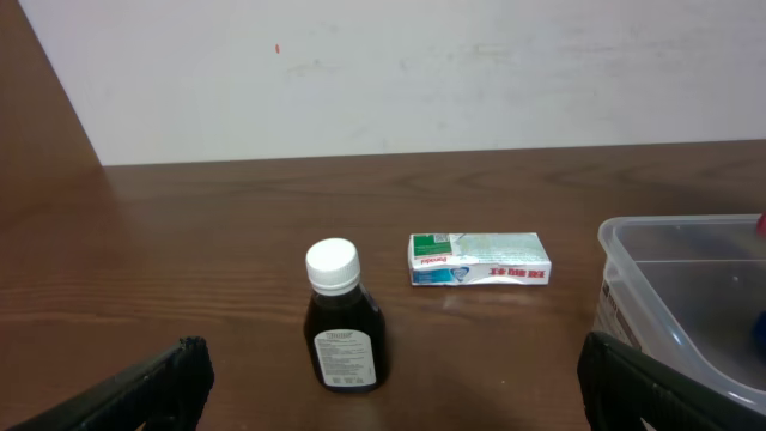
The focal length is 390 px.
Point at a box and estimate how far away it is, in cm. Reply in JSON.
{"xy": [453, 259], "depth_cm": 33.5}
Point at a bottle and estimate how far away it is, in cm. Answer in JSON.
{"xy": [344, 327], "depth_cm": 23.3}
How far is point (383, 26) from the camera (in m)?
0.508
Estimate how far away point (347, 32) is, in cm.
51.5
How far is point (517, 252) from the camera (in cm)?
33.9
